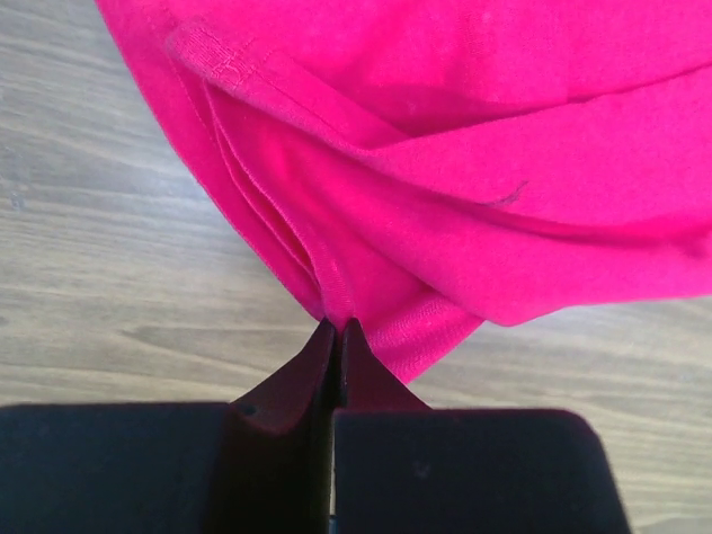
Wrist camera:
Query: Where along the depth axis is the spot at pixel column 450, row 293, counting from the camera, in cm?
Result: 17.9
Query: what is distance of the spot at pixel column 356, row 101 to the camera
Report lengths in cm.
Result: 16.3
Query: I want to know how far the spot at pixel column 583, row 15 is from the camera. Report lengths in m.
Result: 0.155
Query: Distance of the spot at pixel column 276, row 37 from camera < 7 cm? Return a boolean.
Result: False
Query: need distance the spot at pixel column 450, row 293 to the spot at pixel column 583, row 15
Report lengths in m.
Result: 0.111
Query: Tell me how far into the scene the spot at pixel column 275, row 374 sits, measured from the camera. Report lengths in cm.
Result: 9.5
